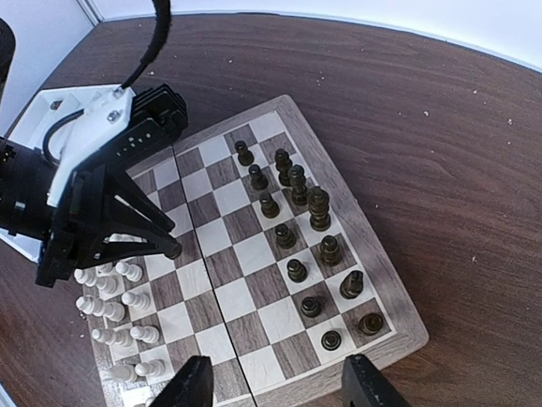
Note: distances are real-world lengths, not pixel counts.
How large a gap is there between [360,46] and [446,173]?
224mm

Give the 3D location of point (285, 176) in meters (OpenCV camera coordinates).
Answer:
(0.013, -0.024, 0.283)

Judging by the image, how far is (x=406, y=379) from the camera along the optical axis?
0.218 metres

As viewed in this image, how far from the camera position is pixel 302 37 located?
16.85 inches

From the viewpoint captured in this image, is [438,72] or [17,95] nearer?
[438,72]

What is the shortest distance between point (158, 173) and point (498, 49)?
0.512 meters

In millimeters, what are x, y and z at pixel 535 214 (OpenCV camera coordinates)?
(273, 11, 248)

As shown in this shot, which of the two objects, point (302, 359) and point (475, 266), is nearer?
point (302, 359)

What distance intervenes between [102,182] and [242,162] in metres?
0.148

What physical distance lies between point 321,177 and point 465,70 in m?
0.270

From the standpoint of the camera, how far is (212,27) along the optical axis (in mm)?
490

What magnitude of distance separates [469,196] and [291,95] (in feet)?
0.776

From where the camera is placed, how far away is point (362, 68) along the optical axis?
375mm

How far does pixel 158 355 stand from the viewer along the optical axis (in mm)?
242

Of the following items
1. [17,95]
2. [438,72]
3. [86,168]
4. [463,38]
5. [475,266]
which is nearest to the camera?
[86,168]

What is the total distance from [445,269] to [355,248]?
0.089m

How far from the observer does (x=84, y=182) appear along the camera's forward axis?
17.6cm

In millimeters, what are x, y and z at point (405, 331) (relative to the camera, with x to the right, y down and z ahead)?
(103, 98, 215)

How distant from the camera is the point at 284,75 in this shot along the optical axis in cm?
39.5

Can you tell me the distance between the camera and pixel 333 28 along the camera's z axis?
1.395 feet

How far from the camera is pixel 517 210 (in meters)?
0.255

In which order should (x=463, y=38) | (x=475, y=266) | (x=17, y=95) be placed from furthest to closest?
(x=17, y=95) > (x=463, y=38) > (x=475, y=266)

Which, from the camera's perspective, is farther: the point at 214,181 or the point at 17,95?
the point at 17,95
